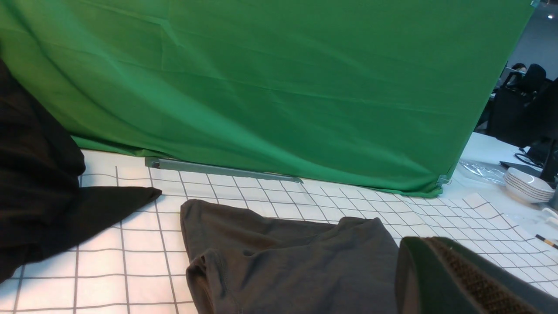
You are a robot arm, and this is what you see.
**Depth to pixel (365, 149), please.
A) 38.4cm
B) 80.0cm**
B

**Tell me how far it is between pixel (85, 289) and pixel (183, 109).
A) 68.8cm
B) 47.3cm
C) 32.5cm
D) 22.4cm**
C

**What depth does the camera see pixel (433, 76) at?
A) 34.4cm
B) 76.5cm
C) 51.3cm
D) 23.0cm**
B

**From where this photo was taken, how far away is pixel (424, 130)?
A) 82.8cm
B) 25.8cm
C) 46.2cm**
A

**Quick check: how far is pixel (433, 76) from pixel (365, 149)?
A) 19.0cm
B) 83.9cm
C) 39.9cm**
A

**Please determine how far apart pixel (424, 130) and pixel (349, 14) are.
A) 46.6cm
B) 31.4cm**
B

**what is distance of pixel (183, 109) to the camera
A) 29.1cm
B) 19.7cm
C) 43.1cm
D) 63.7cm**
D

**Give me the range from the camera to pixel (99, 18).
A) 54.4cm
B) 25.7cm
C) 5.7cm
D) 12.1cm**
A

